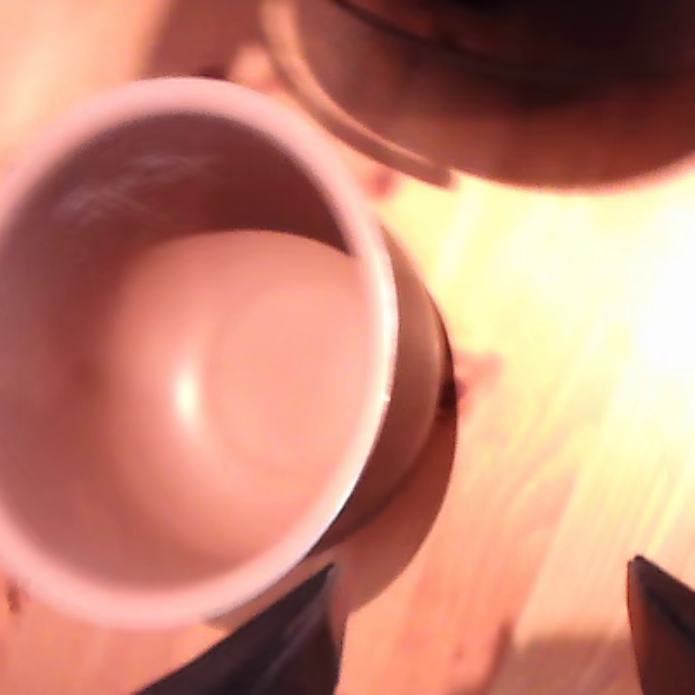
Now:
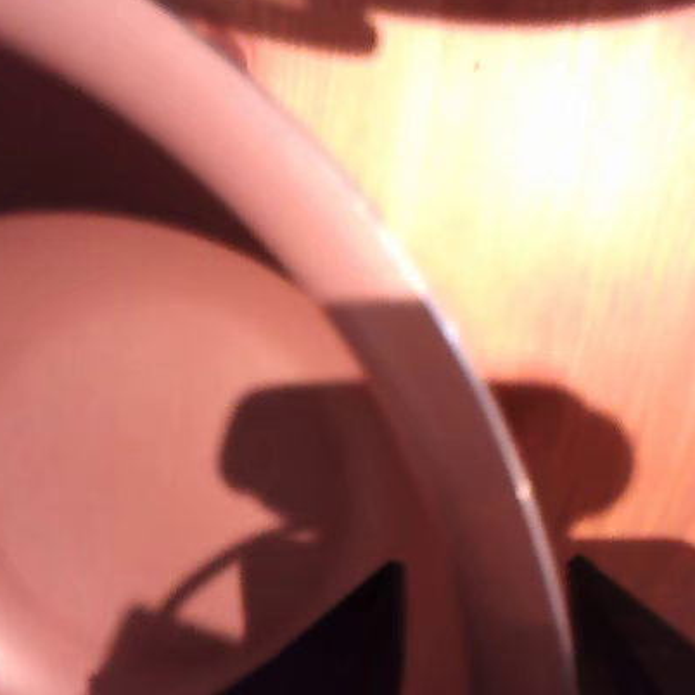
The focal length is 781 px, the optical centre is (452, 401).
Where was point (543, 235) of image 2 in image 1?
[504, 289]
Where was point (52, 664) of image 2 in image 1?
[207, 446]
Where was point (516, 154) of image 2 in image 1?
[500, 247]
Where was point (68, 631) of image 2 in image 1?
[220, 433]
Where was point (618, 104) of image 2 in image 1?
[554, 234]
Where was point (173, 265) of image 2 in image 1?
[326, 262]
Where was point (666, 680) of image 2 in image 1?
on the gripper
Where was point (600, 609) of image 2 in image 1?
on the gripper
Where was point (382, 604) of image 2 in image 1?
on the gripper
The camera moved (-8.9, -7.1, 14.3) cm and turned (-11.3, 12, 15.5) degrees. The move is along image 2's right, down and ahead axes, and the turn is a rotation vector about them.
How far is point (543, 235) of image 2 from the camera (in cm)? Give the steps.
Match in image 1: (504, 289)
Lens distortion: small
With the camera's turn undone = (504, 289) rotated by (11.3, -12, -15.5) degrees = (284, 136)
Disparity in x = 284 - 543 = -259 px
Pixels from centre = 284 - 452 = -168 px
Depth = (focal length * move right - pixels from centre * move ahead) / disparity = (781 * (-8.9) - (-168) * 14.3) / (-259) = (-6950.9 - (-2402.4)) / (-259) = -4548.5 / (-259) = 17.6 cm
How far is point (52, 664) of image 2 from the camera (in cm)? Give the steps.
Match in image 1: (207, 446)
Lens distortion: small
With the camera's turn undone = (207, 446) rotated by (11.3, -12, -15.5) degrees = (16, 383)
Disparity in y = 383 - 664 = -281 px
Pixels from centre = 383 - 401 = -18 px
Depth = (focal length * move down - pixels from centre * move ahead) / disparity = (781 * (-7.1) - (-18) * 14.3) / (-281) = (-5545.1 - (-257.4)) / (-281) = -5287.7 / (-281) = 18.8 cm
